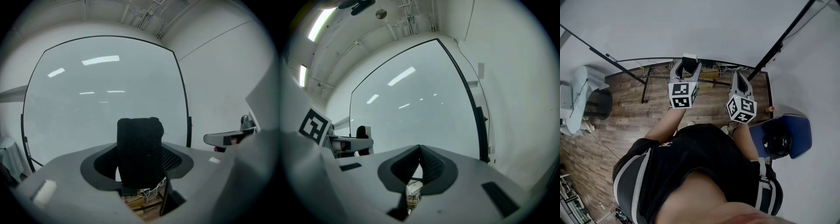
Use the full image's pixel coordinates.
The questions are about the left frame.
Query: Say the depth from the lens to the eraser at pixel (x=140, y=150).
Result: 84 mm.
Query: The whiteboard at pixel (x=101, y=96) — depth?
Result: 239 mm.
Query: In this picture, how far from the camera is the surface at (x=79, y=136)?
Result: 198 mm.
